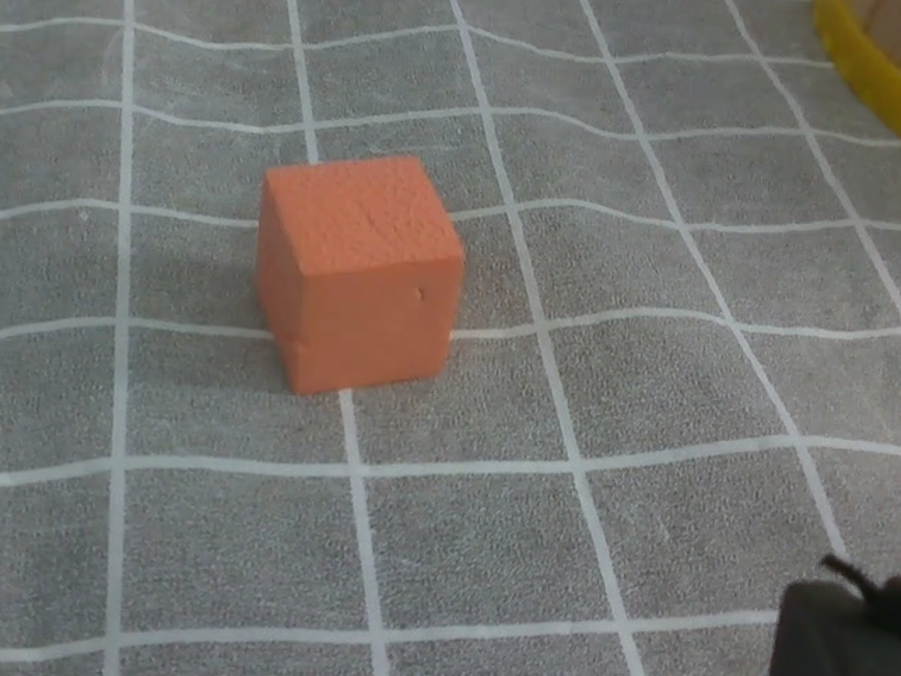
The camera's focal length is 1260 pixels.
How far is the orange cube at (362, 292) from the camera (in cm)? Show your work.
Physical size ≈ 4.8 cm
Opposite edges: (348, 162), (372, 384)
Size in pixels = √((372 − 348)² + (384 − 162)²) = 223 px
Depth = focal length × physical size / size in pixels = 1260 × 4.8 / 223 = 27.1 cm
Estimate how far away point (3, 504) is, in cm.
23.8
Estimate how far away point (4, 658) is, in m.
0.22
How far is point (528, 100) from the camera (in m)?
0.35
